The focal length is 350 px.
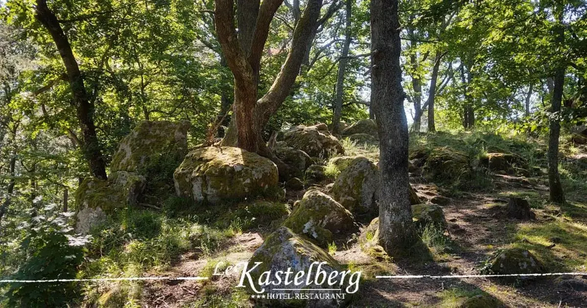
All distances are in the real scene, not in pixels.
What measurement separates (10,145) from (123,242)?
14334 millimetres

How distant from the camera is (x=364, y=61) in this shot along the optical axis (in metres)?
19.3

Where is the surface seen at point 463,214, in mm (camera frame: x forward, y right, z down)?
(7238, 3518, 1259)

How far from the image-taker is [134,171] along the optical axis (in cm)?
910

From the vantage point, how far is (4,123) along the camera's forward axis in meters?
14.9

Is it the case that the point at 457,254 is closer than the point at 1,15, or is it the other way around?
the point at 457,254

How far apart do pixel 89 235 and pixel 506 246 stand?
6.24 meters

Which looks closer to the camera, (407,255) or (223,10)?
(407,255)

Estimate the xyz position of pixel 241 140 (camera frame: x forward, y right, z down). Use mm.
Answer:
(9094, -1359, -349)

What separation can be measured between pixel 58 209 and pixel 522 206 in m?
8.55

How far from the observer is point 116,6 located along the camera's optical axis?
37.6ft

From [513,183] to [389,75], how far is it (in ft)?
20.6

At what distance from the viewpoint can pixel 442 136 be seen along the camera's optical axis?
47.6ft

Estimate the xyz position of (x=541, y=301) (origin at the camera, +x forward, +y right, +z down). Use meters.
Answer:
(3.96, 2.80, 1.67)

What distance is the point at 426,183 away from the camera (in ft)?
31.0

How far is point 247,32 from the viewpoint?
9883mm

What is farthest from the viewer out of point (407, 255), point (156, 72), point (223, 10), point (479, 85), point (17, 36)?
point (156, 72)

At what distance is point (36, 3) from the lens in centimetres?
980

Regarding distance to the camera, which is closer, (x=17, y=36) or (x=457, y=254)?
(x=457, y=254)

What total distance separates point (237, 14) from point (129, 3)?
3.83 metres

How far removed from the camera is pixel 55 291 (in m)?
4.55

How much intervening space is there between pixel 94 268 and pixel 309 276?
3428 millimetres

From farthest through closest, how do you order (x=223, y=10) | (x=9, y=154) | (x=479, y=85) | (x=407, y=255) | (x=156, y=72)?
(x=9, y=154) > (x=156, y=72) > (x=479, y=85) > (x=223, y=10) > (x=407, y=255)
